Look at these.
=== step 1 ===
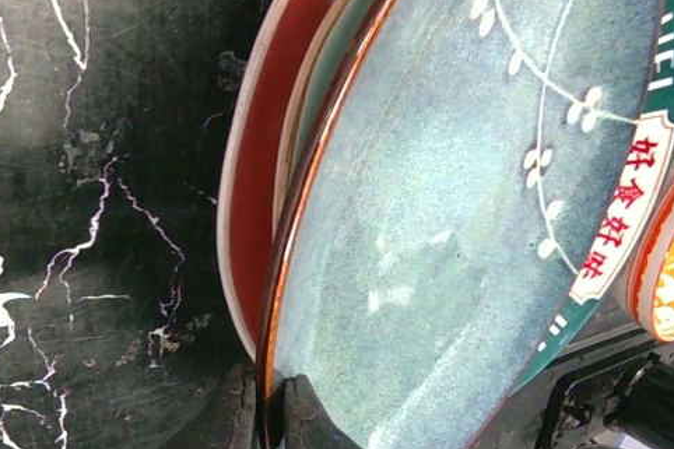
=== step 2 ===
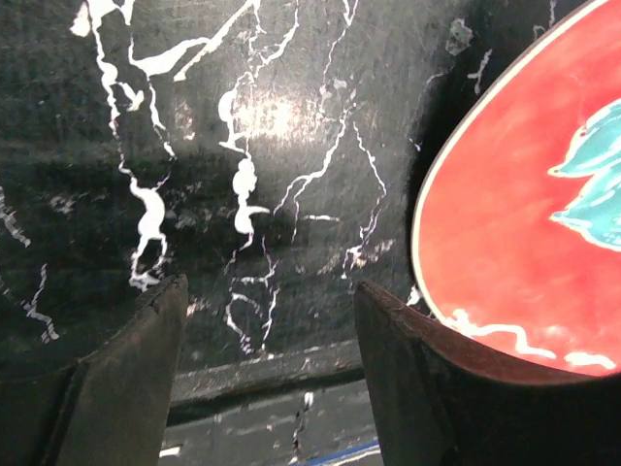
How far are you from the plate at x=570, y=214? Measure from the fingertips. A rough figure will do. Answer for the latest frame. Around 14 cm to the plate at x=570, y=214.
